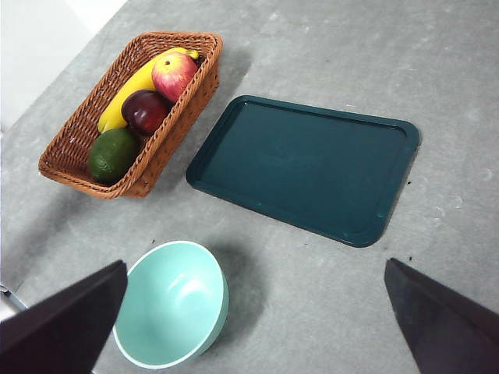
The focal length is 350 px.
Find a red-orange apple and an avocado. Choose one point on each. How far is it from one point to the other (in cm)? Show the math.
Red-orange apple: at (174, 75), depth ≈ 49.7 cm
Avocado: at (112, 155), depth ≈ 47.1 cm
Offset in the image plane ≈ 13.9 cm
Depth offset = 49.7 − 47.1 = 2.6 cm
Straight-line distance = √(offset in the image plane² + depth offset²) = √(13.9² + 2.6²) = 14.1 cm
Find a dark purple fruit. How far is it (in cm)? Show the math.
Position in the image: (144, 111)
Edge pixels: (131, 128), (158, 93)
Size in the image = √((158 − 131)² + (128 − 93)²) = 44 px
True size ≈ 6.4 cm
Distance from the camera = focal length × true size ÷ size in the image = 350 × 6.4 ÷ 44 = 50.9 cm
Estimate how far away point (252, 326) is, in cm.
35.7
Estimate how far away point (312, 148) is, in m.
0.438
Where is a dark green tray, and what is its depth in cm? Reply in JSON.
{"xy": [303, 167], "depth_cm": 42.8}
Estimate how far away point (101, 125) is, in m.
0.532
